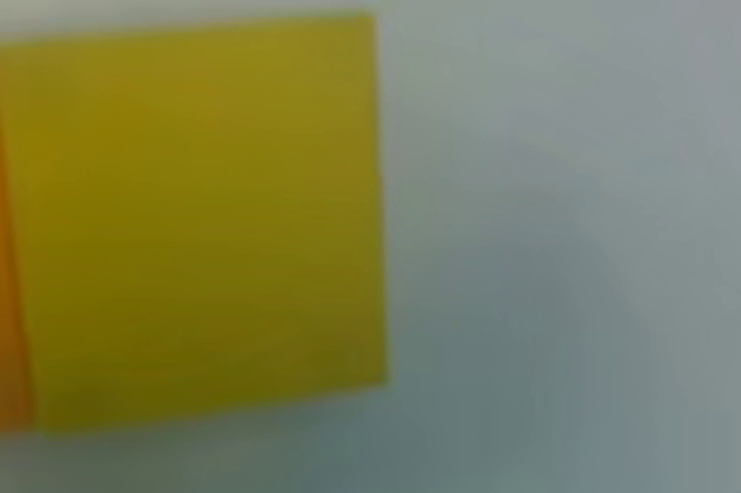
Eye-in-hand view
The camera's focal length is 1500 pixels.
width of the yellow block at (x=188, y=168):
39 mm.
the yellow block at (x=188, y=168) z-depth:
155 mm.
